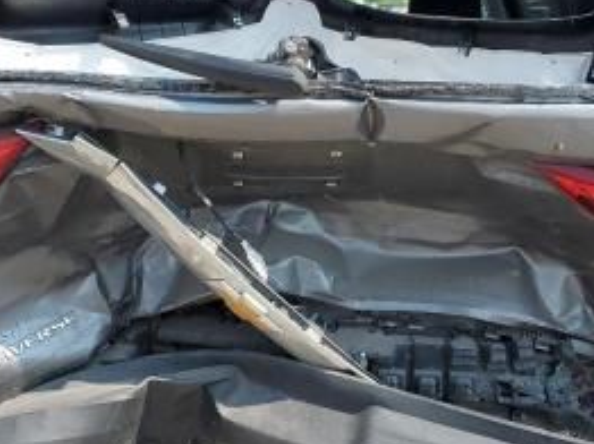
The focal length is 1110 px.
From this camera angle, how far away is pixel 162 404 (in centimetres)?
221

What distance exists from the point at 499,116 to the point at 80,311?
97cm

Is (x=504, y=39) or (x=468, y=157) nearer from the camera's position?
(x=468, y=157)

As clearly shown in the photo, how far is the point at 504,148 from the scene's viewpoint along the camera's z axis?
2.10m

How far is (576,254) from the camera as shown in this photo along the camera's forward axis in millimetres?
2336

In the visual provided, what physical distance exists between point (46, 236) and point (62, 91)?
338mm

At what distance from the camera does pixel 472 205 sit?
7.71 ft

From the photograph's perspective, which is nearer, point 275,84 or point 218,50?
point 275,84

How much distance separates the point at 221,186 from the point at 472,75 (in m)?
0.66

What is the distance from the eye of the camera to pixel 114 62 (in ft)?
8.54

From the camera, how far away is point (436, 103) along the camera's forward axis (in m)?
2.09

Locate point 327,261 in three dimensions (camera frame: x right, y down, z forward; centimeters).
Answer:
(7, 9, 249)

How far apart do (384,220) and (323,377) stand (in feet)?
1.36

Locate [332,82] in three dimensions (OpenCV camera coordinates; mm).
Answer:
(68, -269, 2147)

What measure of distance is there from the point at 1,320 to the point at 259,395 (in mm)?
552

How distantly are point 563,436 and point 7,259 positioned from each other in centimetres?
116

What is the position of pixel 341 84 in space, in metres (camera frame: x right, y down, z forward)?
(0.08, -0.26, 2.13)

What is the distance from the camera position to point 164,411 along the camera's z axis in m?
2.21

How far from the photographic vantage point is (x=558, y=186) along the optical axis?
7.10 feet

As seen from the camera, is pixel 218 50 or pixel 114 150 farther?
pixel 218 50

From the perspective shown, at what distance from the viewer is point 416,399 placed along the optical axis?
216 centimetres
